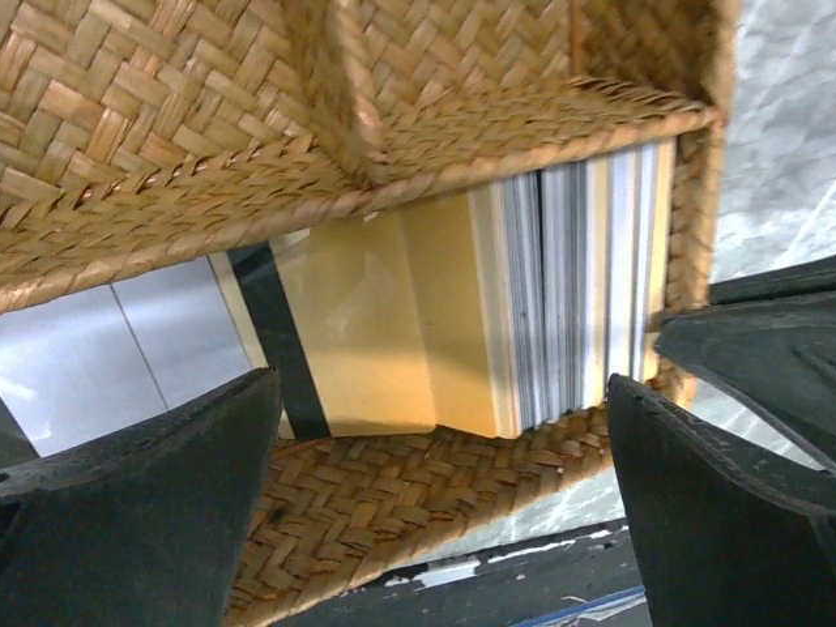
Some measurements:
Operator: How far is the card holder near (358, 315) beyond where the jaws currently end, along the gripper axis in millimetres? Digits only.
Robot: 24
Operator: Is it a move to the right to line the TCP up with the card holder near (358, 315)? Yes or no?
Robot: no
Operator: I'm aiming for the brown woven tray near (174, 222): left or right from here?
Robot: left
